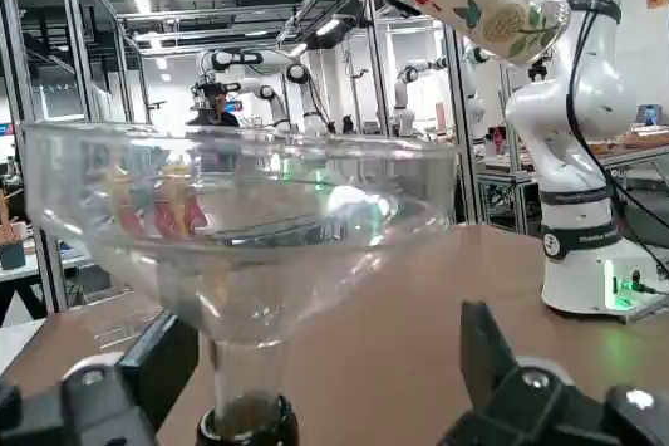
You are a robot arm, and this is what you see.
| the funnel seen at (236, 221) relative offset (hand frame) | Left 2 centimetres, up 4 centimetres and back 4 centimetres. |
